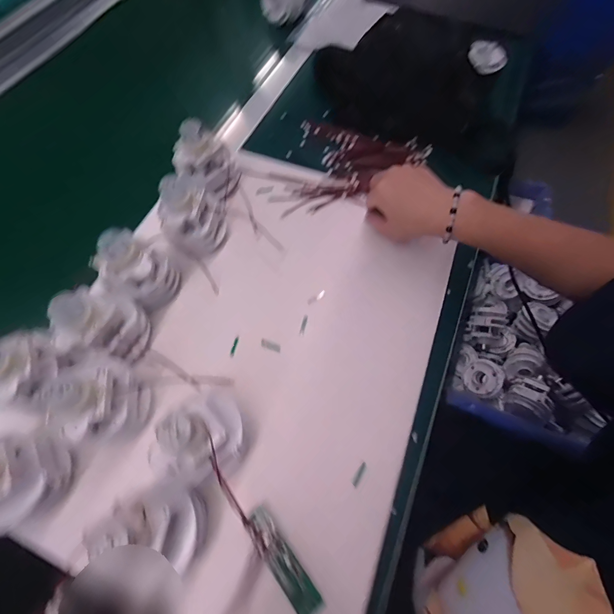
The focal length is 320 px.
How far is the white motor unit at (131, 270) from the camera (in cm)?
32.8
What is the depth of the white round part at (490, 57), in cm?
49.2
